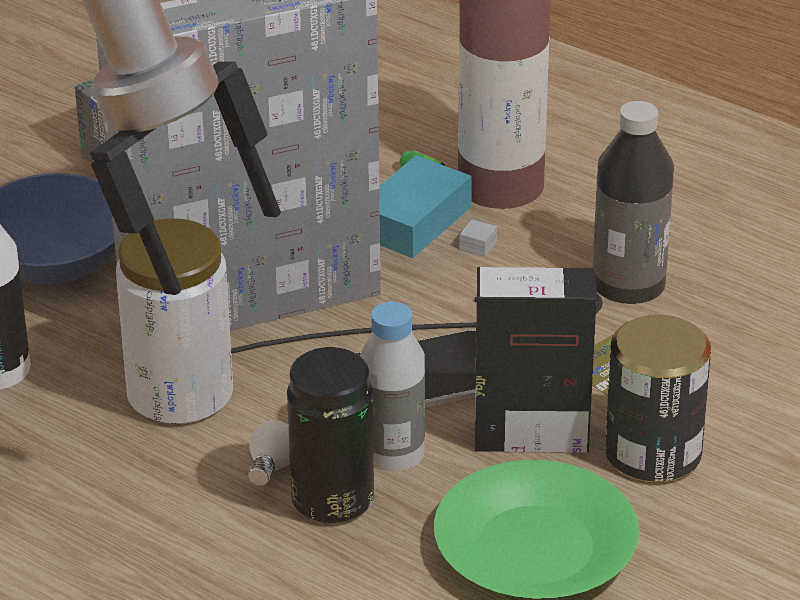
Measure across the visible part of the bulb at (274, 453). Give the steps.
Physical size ~ 2.8 cm
Opposite edges: (251, 453), (288, 453)
Size in the image = 288 - 251 = 37 px
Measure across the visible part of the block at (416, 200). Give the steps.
Physical size ~ 6.6 cm
Opposite edges: (393, 174), (443, 230)
Size in the image = sqrt((443 - 393)**2 + (230 - 174)**2) = 75 px
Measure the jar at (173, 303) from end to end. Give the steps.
Physical size ~ 16.0 cm
Opposite edges: (168, 218), (180, 423)
Size in the image = sqrt((180 - 168)**2 + (423 - 218)**2) = 205 px
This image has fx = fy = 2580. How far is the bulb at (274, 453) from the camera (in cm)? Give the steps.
Depth = focal length * physical size / size in the image = 2580 * 2.8 / 37 = 195.2 cm
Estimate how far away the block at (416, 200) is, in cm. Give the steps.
Depth = focal length * physical size / size in the image = 2580 * 6.6 / 75 = 227.0 cm
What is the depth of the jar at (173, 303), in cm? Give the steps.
Depth = focal length * physical size / size in the image = 2580 * 16.0 / 205 = 201.4 cm
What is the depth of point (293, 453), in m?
1.89
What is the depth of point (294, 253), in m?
2.08
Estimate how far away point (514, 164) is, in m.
2.21
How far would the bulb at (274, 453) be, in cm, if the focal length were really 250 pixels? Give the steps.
Depth = focal length * physical size / size in the image = 250 * 2.8 / 37 = 18.9 cm
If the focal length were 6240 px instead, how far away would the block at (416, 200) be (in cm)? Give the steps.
Depth = focal length * physical size / size in the image = 6240 * 6.6 / 75 = 549.1 cm
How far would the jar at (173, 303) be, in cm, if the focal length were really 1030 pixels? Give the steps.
Depth = focal length * physical size / size in the image = 1030 * 16.0 / 205 = 80.4 cm
